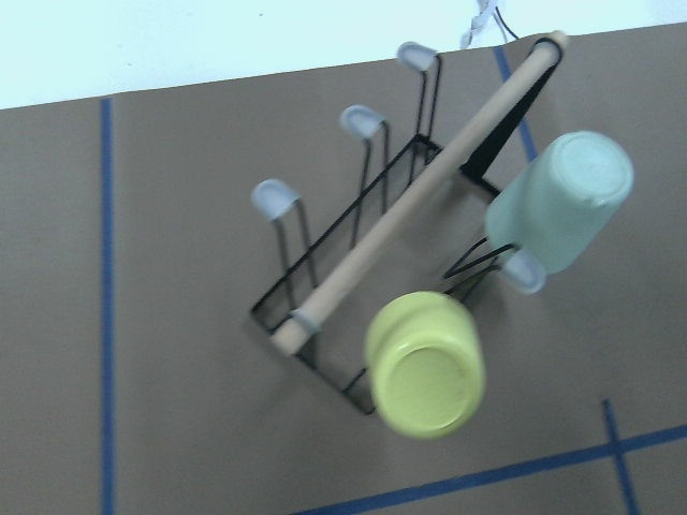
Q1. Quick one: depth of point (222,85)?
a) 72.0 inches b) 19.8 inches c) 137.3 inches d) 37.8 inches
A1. b)

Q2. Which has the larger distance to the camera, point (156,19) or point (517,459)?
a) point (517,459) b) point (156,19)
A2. b)

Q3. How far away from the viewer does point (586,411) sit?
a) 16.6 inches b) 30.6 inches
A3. a)

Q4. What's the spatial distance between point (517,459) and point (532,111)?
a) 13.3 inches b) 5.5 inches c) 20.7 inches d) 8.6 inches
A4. a)

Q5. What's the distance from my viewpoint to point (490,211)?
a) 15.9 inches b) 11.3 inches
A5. a)

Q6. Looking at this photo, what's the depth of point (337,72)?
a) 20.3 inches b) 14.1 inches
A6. a)

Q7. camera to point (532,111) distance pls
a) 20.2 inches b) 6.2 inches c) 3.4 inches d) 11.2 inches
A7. a)

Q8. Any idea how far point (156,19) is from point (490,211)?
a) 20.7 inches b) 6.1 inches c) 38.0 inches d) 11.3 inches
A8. a)

